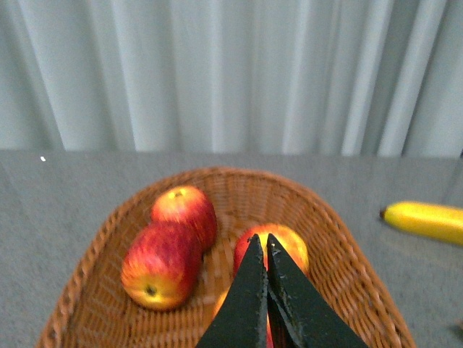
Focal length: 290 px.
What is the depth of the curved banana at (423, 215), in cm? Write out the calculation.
Physical size ≈ 4.0 cm
Edge pixels: (420, 234), (426, 203)
Size in pixels = √((426 − 420)² + (234 − 203)²) = 32 px
Depth = focal length × physical size ÷ size in pixels = 290 × 4.0 ÷ 32 = 36.2 cm
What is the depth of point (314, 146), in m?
0.593
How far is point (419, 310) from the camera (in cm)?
27.4
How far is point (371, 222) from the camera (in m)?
0.392
